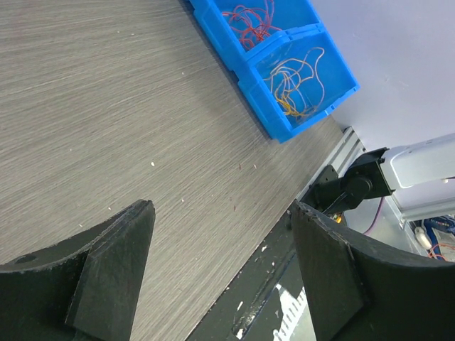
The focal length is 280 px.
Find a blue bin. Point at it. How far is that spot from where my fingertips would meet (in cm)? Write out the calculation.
Where the fingertips would meet: at (221, 206), depth ≈ 14.9 cm
Blue bin: at (257, 84), depth ≈ 47.8 cm
Ahead = object depth − fingertip depth = 47.8 − 14.9 = 32.9 cm
Right of the fingertips ≈ 5.3 cm
Down from the fingertips ≈ -16.8 cm
Total distance = √(ahead² + right² + down²) = √(32.9² + 5.3² + (-16.8)²) = 37.3 cm
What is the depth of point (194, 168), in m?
0.40
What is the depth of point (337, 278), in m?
0.09
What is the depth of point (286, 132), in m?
0.48
